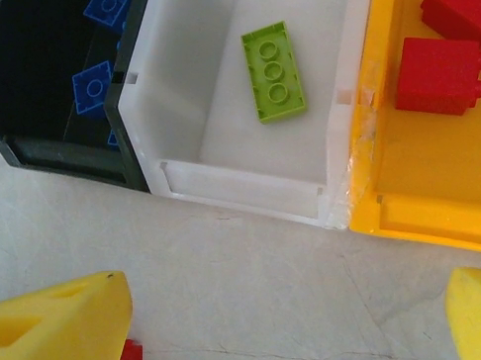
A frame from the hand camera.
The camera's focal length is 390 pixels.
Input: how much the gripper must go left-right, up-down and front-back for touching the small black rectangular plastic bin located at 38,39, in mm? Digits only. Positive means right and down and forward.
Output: (-174, -19, 209)
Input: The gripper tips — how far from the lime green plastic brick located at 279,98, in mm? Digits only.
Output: 171
